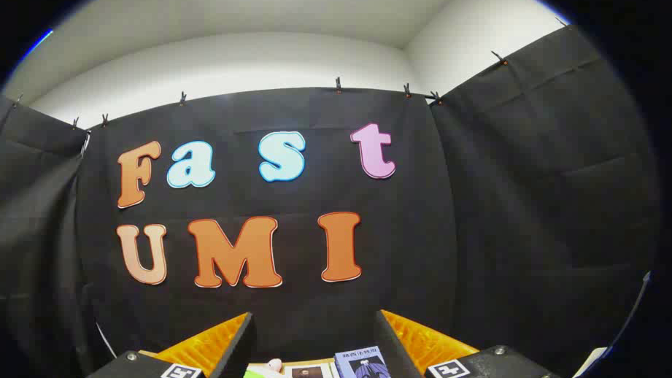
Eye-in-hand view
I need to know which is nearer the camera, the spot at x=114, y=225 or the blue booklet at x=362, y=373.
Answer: It's the blue booklet at x=362, y=373.
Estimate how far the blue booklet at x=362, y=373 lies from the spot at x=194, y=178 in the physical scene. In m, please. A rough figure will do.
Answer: Roughly 0.99 m.
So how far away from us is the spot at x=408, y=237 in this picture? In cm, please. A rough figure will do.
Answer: The camera is 94 cm from the spot at x=408, y=237.
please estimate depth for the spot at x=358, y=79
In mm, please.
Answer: Around 1733 mm.
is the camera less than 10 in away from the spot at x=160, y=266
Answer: no
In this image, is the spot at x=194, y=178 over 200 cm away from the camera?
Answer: no
